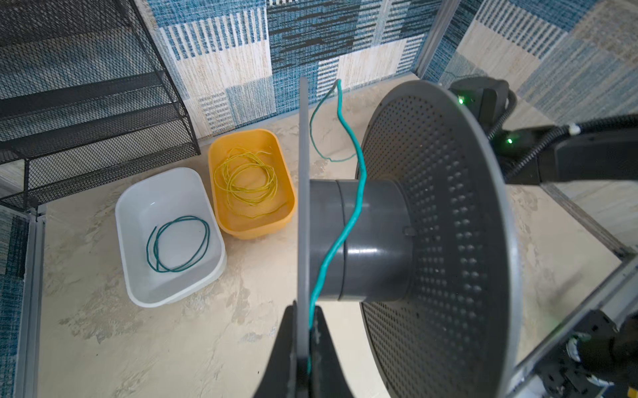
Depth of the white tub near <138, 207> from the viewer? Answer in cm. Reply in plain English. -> Relative to the camera, the white tub near <138, 207> sits at a depth of 48.3cm.
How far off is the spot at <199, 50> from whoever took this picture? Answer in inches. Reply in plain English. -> Seen from the camera, the spot at <199, 50> lies at a depth of 18.8in.
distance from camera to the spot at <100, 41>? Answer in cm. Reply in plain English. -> In this image, the depth of the spot at <100, 41> is roughly 39.3cm.
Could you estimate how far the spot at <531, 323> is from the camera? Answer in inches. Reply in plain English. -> The spot at <531, 323> has a depth from the camera of 17.0in.
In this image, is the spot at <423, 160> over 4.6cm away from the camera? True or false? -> True
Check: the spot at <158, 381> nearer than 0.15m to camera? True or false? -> False
